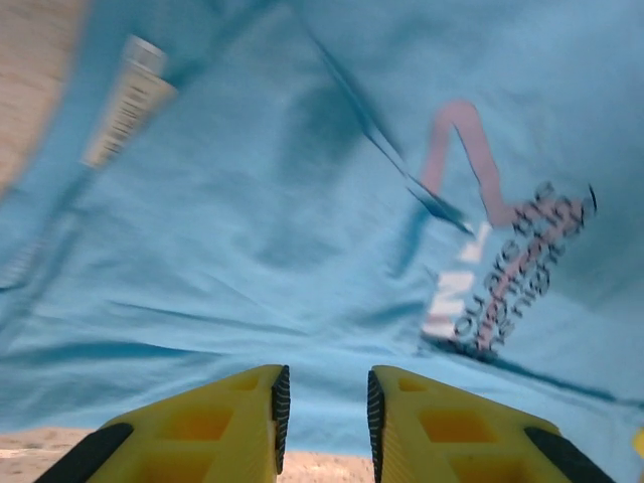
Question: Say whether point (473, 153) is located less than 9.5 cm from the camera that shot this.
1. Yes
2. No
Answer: 2

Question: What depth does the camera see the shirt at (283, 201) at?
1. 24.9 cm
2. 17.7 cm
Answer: 2

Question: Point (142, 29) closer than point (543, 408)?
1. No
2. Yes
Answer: 2

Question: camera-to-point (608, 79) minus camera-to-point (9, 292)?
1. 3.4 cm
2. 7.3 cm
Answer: 2

